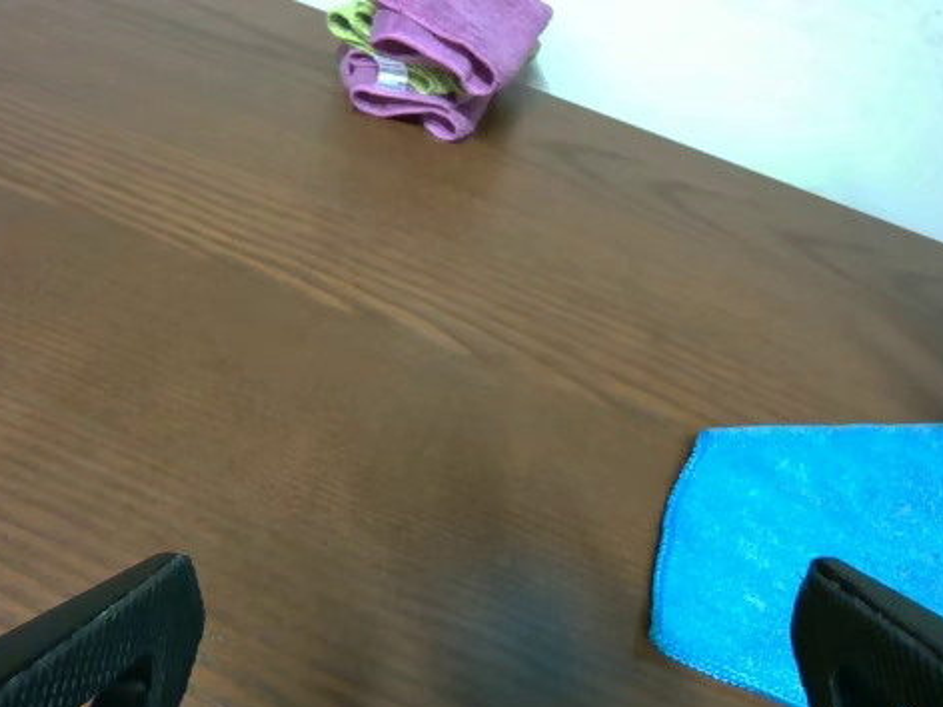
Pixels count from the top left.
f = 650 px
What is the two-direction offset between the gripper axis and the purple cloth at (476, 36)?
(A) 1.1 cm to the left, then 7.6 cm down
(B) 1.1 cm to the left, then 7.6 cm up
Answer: B
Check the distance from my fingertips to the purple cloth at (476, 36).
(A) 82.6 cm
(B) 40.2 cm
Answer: B
